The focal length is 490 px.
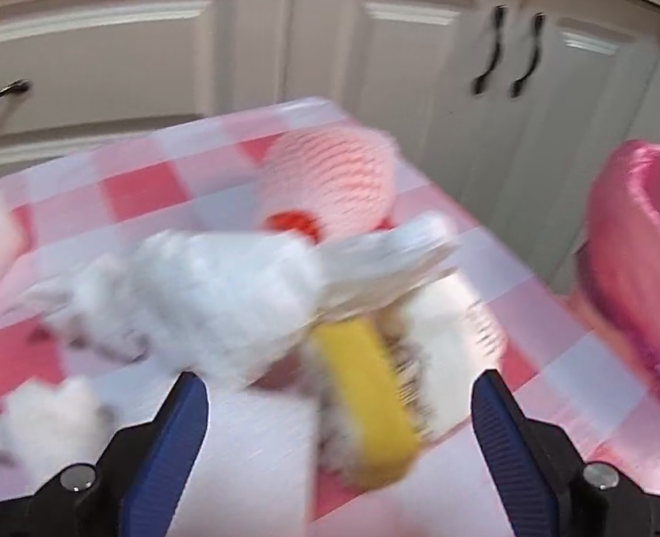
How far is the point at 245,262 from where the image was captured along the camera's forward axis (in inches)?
7.62

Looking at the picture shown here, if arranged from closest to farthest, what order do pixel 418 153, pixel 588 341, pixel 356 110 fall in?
1. pixel 588 341
2. pixel 356 110
3. pixel 418 153

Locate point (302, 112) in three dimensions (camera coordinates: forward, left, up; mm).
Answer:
(439, 26, 145)

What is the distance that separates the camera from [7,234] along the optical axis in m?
0.26

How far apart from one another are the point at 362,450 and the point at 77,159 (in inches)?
12.69

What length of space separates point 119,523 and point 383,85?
23.47 inches

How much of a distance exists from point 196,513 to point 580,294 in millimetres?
334

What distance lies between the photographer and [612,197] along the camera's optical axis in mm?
298

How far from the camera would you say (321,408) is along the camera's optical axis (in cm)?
18.4

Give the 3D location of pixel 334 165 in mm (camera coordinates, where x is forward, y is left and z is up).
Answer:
(269, -3, 58)

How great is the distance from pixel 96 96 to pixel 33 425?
45.7 cm

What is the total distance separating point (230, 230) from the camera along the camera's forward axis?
31.5cm

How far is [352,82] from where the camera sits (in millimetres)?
577

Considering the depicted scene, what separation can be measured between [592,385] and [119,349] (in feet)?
0.86

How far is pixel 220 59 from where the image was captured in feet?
1.68

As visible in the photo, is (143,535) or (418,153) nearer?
(143,535)

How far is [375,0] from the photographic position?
502mm

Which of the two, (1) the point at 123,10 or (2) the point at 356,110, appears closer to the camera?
(1) the point at 123,10

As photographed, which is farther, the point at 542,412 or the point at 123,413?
the point at 542,412

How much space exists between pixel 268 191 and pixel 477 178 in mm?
553

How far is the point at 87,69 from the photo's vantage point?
0.47 metres

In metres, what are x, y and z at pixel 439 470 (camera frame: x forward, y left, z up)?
(0.214, -0.051, -0.096)

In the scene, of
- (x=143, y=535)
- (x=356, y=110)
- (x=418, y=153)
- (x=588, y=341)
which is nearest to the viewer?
(x=143, y=535)
